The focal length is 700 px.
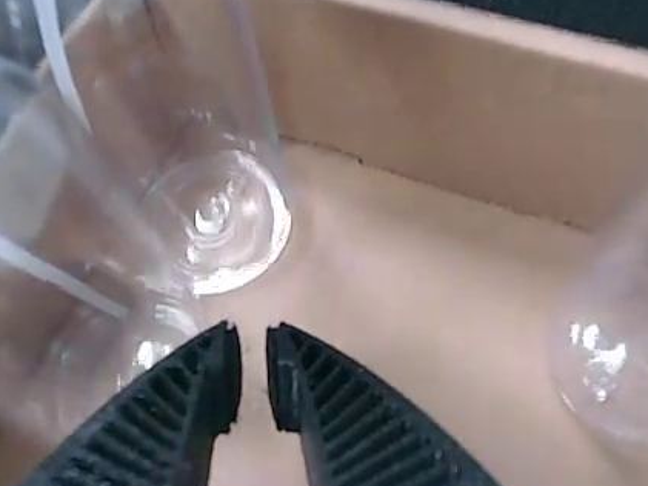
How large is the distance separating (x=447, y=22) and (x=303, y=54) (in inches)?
1.46

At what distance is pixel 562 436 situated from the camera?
13.9 cm

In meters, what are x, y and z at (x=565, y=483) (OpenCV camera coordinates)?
(0.047, 0.047, 0.137)

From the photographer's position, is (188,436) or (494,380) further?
(494,380)

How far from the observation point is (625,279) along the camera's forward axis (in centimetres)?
15.2

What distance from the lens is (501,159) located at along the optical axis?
152mm

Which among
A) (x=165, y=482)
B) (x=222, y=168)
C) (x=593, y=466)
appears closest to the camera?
(x=165, y=482)

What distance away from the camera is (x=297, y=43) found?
0.15 metres

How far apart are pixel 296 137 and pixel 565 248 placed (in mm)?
72

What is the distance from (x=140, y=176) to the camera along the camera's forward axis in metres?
0.17

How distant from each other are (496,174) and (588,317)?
0.04 metres

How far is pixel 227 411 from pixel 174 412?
0.02 metres

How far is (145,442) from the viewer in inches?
3.79

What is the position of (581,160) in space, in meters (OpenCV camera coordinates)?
(0.051, -0.016, 0.142)

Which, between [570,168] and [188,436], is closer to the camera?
[188,436]

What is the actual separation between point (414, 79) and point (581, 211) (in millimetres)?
47

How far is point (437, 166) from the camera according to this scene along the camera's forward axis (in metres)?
0.17

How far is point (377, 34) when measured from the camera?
5.41 inches

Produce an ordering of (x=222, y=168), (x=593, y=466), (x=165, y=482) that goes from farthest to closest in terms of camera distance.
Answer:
(x=222, y=168), (x=593, y=466), (x=165, y=482)

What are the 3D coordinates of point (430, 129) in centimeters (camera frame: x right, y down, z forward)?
(2.3, -2.5, 15.5)

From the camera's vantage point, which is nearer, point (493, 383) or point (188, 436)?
point (188, 436)

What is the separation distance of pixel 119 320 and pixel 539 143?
0.334 ft

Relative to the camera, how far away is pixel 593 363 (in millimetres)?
143
